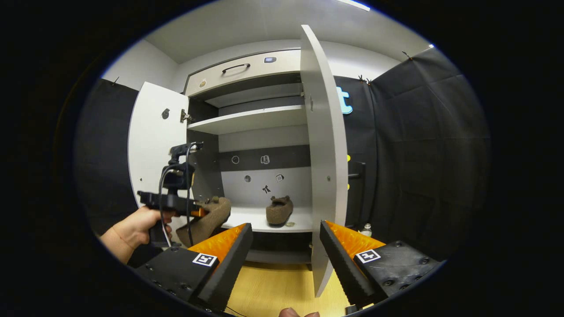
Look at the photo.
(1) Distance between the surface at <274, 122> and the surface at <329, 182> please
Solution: It's about 48.2 centimetres.
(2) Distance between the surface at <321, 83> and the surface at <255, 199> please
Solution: It's about 71.1 centimetres.
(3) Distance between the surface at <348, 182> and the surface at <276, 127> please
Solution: It's about 74.5 centimetres.
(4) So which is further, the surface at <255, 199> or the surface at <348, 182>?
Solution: Looks like the surface at <348, 182>.
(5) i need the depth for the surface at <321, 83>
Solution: 16.2 centimetres, roughly.
